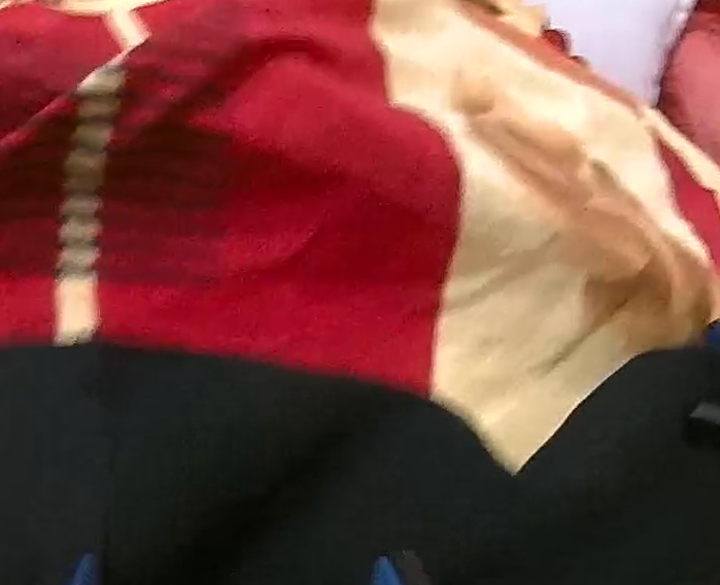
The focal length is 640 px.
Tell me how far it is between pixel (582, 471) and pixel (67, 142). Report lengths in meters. Around 0.190 m.
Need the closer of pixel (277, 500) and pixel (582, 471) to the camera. Pixel (277, 500).
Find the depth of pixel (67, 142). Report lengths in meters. Around 0.175 m.
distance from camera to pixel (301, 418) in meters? Around 0.168 m.
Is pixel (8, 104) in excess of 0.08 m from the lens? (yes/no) Yes.
